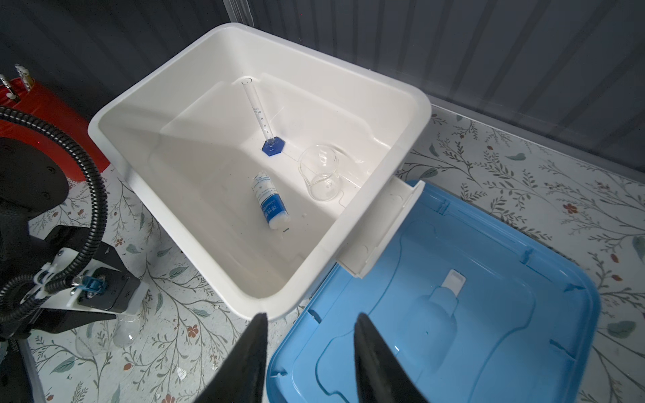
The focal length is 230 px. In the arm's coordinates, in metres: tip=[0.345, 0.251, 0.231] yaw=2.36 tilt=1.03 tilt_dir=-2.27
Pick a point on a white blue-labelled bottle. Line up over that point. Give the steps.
White blue-labelled bottle: at (271, 200)
Where the gripper would land: (332, 338)
Gap right in the image ~ -0.083 m
Gap up in the image ~ 0.170 m
Image right, in the arm's axes = (cos(yaw), sin(yaw)) = (cos(2.36), sin(2.36)) = (-0.710, 0.704)
Image up, in the arm's axes = (-sin(yaw), cos(yaw)) = (-0.704, -0.710)
Move = gap right * image right + gap up * image up = -0.083 * (-0.710, 0.704) + 0.170 * (-0.704, -0.710) = (-0.061, -0.179) m
New position = tip + move = (0.345, 0.251) + (-0.061, -0.179) = (0.284, 0.072) m
Length of the move = sqrt((-0.061)**2 + (-0.179)**2) = 0.189 m
Already lined up (within 0.02 m)? 0.189 >= 0.02, so no
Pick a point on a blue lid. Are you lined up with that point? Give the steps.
Blue lid: at (454, 314)
Where the gripper would land: (332, 338)
Gap right in the image ~ 0.146 m
Gap up in the image ~ 0.021 m
Image right, in the arm's axes = (cos(yaw), sin(yaw)) = (cos(2.36), sin(2.36)) = (-0.710, 0.704)
Image up, in the arm's axes = (-sin(yaw), cos(yaw)) = (-0.704, -0.710)
Move = gap right * image right + gap up * image up = 0.146 * (-0.710, 0.704) + 0.021 * (-0.704, -0.710) = (-0.118, 0.088) m
New position = tip + move = (0.345, 0.251) + (-0.118, 0.088) = (0.227, 0.339) m
Length of the move = sqrt((-0.118)**2 + 0.088**2) = 0.147 m
Lined up (within 0.02 m)? 0.147 >= 0.02, so no
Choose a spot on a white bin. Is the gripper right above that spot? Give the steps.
White bin: at (412, 115)
Where the gripper would land: (332, 338)
Gap right in the image ~ 0.093 m
Gap up in the image ~ 0.167 m
Image right, in the arm's axes = (cos(yaw), sin(yaw)) = (cos(2.36), sin(2.36)) = (-0.710, 0.704)
Image up, in the arm's axes = (-sin(yaw), cos(yaw)) = (-0.704, -0.710)
Move = gap right * image right + gap up * image up = 0.093 * (-0.710, 0.704) + 0.167 * (-0.704, -0.710) = (-0.184, -0.053) m
New position = tip + move = (0.345, 0.251) + (-0.184, -0.053) = (0.161, 0.198) m
Length of the move = sqrt((-0.184)**2 + (-0.053)**2) = 0.191 m
Lined up (within 0.02 m)? 0.191 >= 0.02, so no
